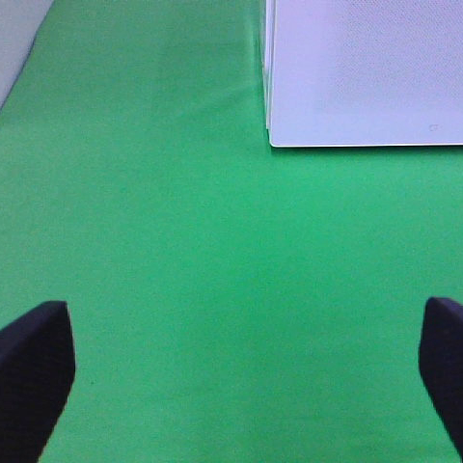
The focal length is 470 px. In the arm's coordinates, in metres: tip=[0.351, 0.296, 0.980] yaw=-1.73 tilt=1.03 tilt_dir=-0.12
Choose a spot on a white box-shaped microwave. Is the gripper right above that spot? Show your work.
White box-shaped microwave: pixel (361, 72)
Going straight down, the gripper lands: below the image
Error right in the image ≈ 0.102 m
Error up in the image ≈ 0.343 m
Image right, in the arm's axes = (cos(yaw), sin(yaw)) = (cos(-1.73), sin(-1.73)) = (-0.159, -0.987)
Image up, in the arm's axes = (-sin(yaw), cos(yaw)) = (0.987, -0.159)
Move = error right × image right + error up × image up = 0.102 × (-0.159, -0.987) + 0.343 × (0.987, -0.159) = (0.322, -0.155) m
Target = tip + move = (0.351, 0.296) + (0.322, -0.155) = (0.673, 0.141) m
Distance to move = √(0.322² + (-0.155)²) = 0.357 m
Lined up (within 0.02 m)? 0.357 ≥ 0.02, so no
